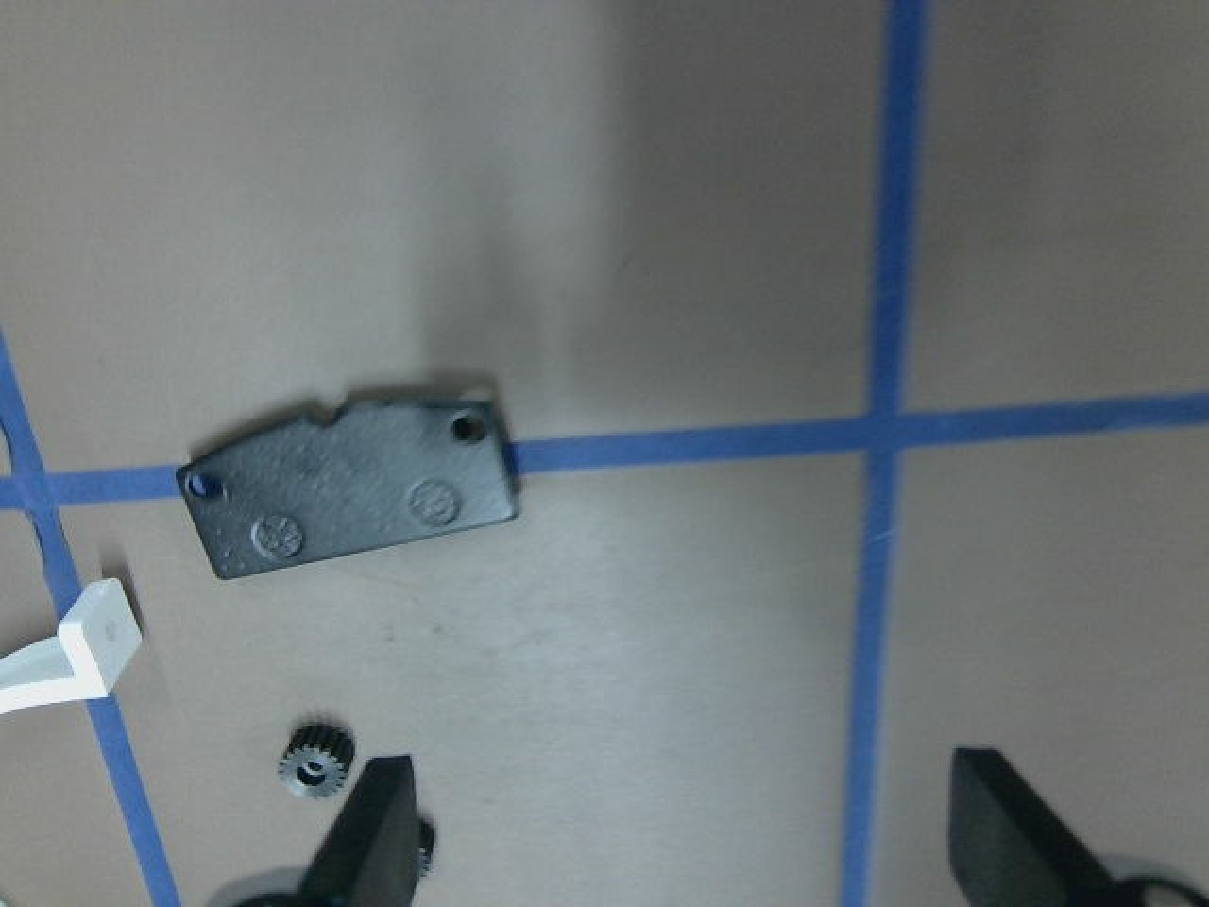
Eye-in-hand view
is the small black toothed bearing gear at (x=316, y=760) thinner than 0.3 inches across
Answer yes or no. No.
